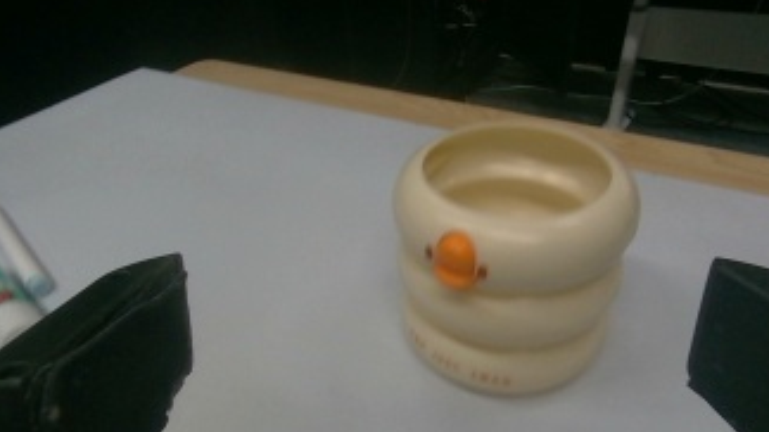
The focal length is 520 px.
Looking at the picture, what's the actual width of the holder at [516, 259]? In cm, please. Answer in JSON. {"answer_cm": 9.2}
